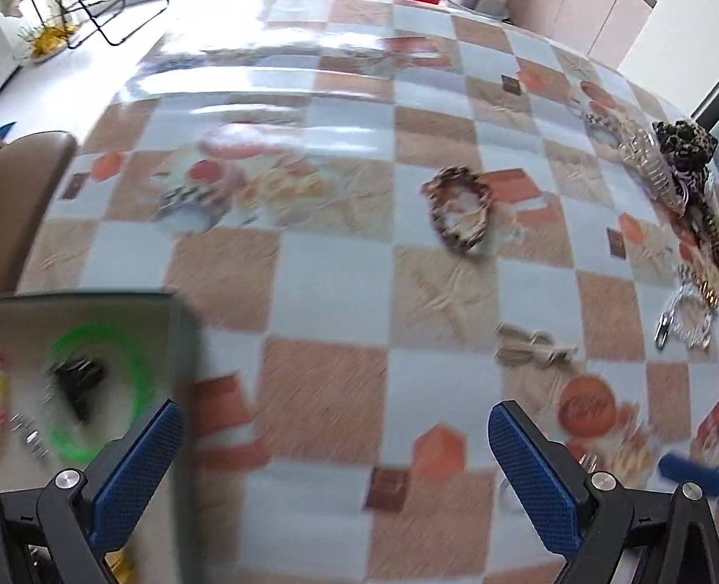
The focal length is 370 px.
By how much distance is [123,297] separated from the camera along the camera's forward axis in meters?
0.16

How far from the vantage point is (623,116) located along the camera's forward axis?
0.30 meters

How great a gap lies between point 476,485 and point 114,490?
171 millimetres

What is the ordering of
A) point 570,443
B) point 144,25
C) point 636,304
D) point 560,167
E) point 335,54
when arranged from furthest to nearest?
point 144,25 > point 335,54 > point 560,167 > point 636,304 > point 570,443

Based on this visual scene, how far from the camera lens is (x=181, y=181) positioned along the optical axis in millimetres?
220

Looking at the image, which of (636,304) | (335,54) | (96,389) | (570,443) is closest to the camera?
(96,389)

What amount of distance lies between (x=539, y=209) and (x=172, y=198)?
0.26 m

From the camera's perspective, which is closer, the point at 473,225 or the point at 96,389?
the point at 96,389

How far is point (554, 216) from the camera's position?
23.9cm

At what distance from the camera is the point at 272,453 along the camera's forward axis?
16.6cm

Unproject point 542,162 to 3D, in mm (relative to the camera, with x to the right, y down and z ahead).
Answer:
(150, -105, 259)

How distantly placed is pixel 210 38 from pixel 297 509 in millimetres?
406

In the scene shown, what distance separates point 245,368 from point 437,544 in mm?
139

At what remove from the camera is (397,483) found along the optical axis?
167mm

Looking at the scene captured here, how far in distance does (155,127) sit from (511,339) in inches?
11.70

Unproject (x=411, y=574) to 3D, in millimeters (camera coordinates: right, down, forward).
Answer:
(30, 146, 148)

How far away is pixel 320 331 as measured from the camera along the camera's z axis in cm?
19.3

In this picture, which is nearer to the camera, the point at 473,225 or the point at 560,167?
the point at 473,225

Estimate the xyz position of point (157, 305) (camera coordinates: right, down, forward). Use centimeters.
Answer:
(-9.9, 0.6, 16.1)

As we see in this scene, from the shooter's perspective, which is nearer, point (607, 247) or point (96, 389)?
point (96, 389)

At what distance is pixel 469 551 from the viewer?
0.15 m

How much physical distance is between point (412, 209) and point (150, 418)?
0.622 ft

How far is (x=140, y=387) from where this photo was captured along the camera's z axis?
0.529 ft
